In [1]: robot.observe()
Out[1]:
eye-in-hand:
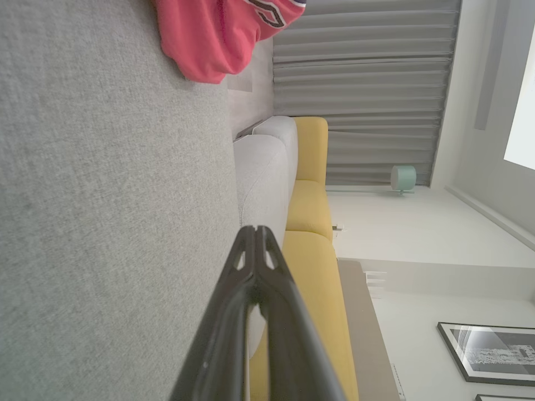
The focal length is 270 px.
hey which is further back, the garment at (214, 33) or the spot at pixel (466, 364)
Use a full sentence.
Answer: Of the garment at (214, 33) and the spot at pixel (466, 364), the camera is farther from the spot at pixel (466, 364).
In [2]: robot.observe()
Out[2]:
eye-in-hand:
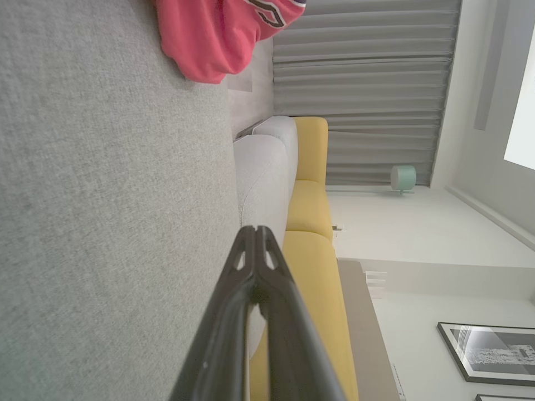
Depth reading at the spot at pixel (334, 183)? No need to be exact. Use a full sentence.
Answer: The distance from the camera to the spot at pixel (334, 183) is 13 ft.
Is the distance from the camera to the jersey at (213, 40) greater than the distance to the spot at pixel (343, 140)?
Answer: no
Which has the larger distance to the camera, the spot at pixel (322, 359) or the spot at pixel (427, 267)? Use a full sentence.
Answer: Of the spot at pixel (322, 359) and the spot at pixel (427, 267), the camera is farther from the spot at pixel (427, 267).
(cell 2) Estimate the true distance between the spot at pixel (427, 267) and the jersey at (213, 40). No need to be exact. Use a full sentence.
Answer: As the crow flies, the spot at pixel (427, 267) to the jersey at (213, 40) is 7 ft.
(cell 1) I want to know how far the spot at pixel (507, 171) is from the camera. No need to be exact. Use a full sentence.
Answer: The range from the camera to the spot at pixel (507, 171) is 9 ft.
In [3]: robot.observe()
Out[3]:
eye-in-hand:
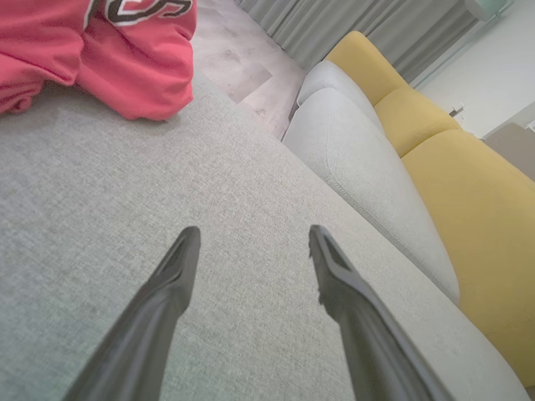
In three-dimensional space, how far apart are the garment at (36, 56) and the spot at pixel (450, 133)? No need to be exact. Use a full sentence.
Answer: The garment at (36, 56) and the spot at pixel (450, 133) sit about 6 ft from each other.
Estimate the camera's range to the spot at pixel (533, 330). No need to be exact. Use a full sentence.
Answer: The z-distance from the camera to the spot at pixel (533, 330) is 2 ft.
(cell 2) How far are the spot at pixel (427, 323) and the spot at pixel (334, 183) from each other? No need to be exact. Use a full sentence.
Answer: In the real scene, the spot at pixel (427, 323) and the spot at pixel (334, 183) are separated by 8 ft, point to point.
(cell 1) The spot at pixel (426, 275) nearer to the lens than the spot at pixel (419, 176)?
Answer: yes
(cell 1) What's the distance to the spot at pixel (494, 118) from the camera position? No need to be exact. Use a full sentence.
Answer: The estimated depth of the spot at pixel (494, 118) from the camera is 9 ft.
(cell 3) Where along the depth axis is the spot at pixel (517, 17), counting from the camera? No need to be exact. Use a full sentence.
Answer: The distance between the lens and the spot at pixel (517, 17) is 8 ft.
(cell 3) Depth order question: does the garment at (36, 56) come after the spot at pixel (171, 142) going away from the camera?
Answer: no
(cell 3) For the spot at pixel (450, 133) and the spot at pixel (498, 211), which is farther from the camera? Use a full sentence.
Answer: Ranking the spot at pixel (450, 133) and the spot at pixel (498, 211) by depth, the farther comes out as the spot at pixel (450, 133).
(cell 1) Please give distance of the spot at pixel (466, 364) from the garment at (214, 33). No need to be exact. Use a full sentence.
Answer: The estimated distance from the garment at (214, 33) to the spot at pixel (466, 364) is 7 ft.
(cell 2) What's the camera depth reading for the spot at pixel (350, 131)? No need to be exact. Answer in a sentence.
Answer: The distance from the camera to the spot at pixel (350, 131) comes out to 12 ft.
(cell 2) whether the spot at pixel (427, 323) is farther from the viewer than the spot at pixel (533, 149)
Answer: no
